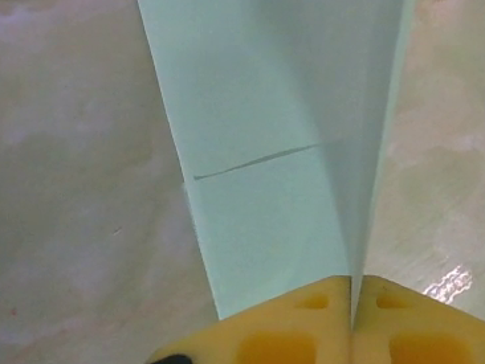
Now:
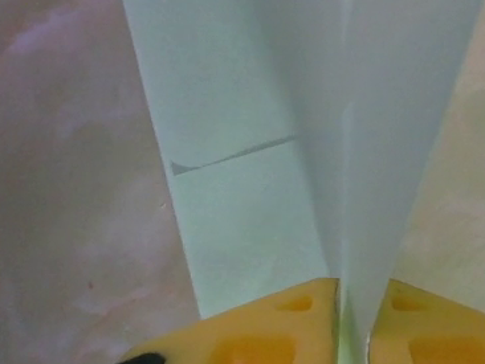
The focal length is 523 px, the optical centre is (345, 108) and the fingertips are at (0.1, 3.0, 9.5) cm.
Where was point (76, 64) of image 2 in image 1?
[39, 67]
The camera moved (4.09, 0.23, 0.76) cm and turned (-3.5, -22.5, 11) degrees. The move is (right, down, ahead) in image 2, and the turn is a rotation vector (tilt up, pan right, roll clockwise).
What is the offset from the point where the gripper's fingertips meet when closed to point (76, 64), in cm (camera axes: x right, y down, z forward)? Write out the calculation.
In image 1: (39, 67)
Lens distortion: small
Without the rotation = (39, 67) rotated by (3.5, 22.5, -11) degrees = (267, 76)
Parallax in x = 267 - 76 = 191 px
Pixels from centre = 267 - 345 = -78 px
Depth = (focal length * move right - pixels from centre * move ahead) / parallax = (523 * 4.09 - (-78) * 0.76) / 191 = (2139.07 - (-59.28)) / 191 = 2198.35 / 191 = 11.5 cm
Right of the camera = (x - centre x) * depth / focal length = (76 - 345) * 11.5 / 523 = -5.9 cm
Down from the camera = (y - centre y) * depth / focal length = (64 - 108) * 11.5 / 523 = -1.0 cm
From the fingertips = (right, down, depth) - fingertips = (-5.9, -1.0, 11.5) - (0.1, 3.0, 9.5) = (-6.0, -4.0, 2.0) cm
If I closed now, would that point be between the fingertips? no
